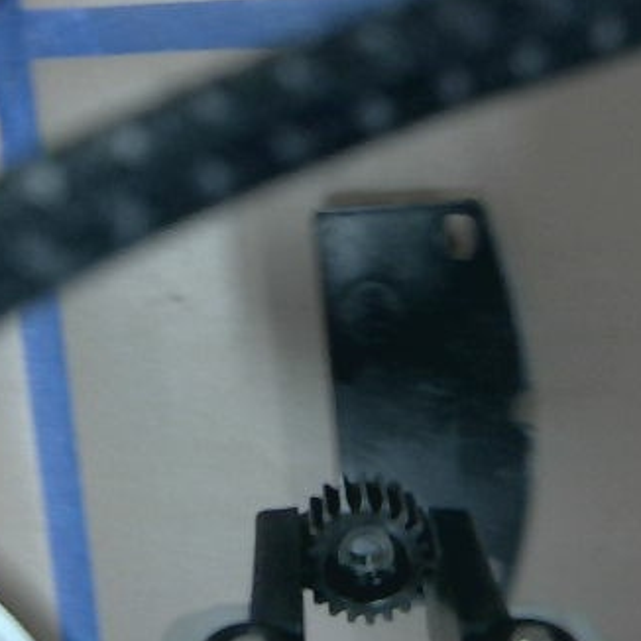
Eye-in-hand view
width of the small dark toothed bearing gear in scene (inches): 0.8
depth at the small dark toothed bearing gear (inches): 5.7
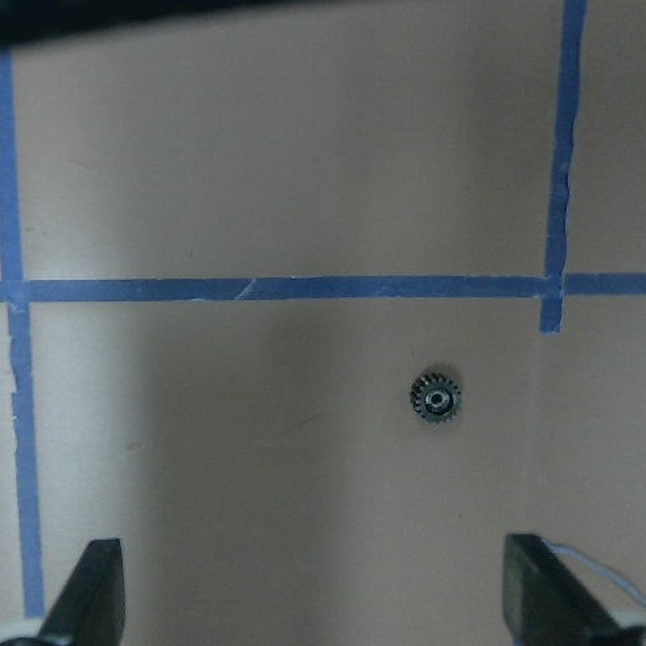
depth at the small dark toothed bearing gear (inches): 11.4
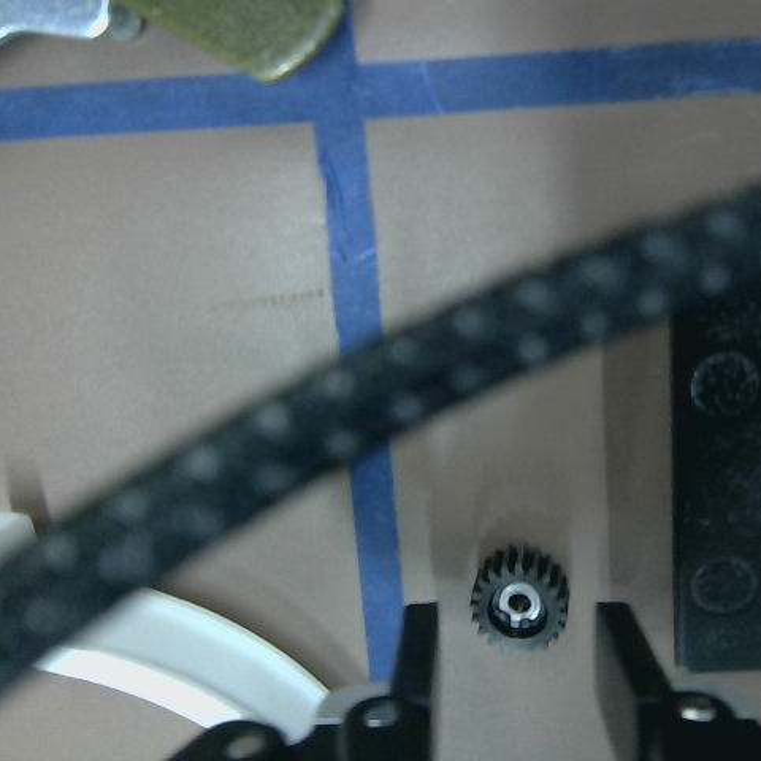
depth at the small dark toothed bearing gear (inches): 6.5
